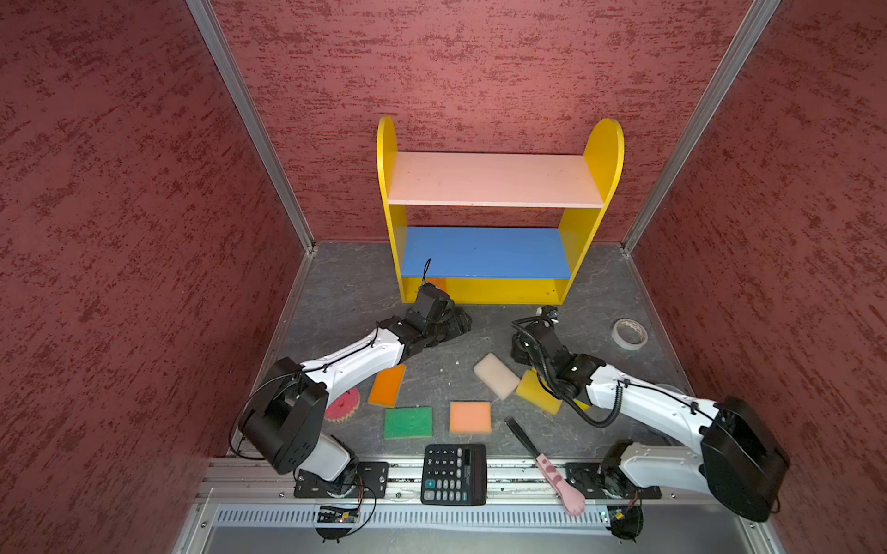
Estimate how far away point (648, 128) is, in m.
0.940
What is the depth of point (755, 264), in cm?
75.3
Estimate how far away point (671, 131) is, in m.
0.951
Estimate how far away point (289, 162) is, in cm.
102.6
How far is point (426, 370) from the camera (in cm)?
92.8
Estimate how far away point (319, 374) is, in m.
0.472
